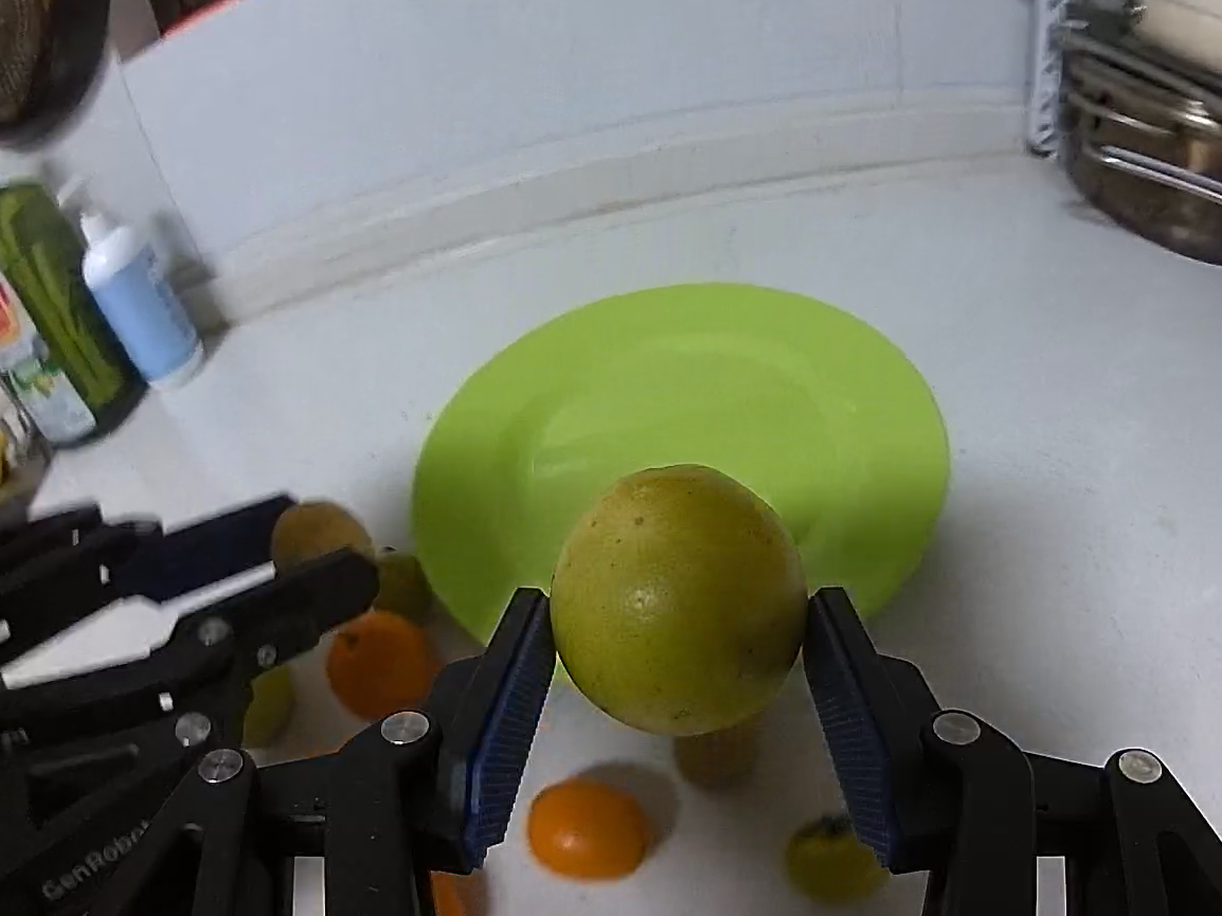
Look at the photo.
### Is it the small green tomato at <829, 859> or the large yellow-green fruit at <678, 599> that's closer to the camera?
the large yellow-green fruit

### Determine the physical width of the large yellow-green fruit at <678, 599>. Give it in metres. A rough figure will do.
approximately 0.05 metres

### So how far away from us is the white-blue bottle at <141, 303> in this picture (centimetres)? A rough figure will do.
approximately 34 centimetres

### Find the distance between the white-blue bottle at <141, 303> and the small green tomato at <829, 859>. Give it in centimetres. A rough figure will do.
approximately 51 centimetres

